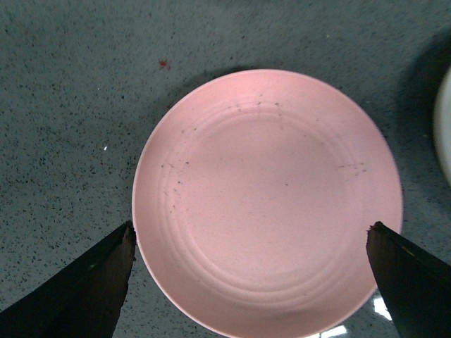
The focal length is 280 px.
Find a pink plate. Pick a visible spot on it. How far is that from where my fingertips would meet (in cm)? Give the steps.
Where the fingertips would meet: at (249, 232), depth ≈ 10.2 cm
Pink plate: at (266, 175), depth ≈ 25.9 cm
Ahead = object depth − fingertip depth = 25.9 − 10.2 = 15.7 cm
Right of the fingertips ≈ 2.9 cm
Down from the fingertips ≈ -1.9 cm
Total distance = √(ahead² + right² + down²) = √(15.7² + 2.9² + (-1.9)²) = 16.1 cm
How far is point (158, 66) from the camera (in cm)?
26.9
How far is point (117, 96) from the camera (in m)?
0.263
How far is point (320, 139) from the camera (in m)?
0.266
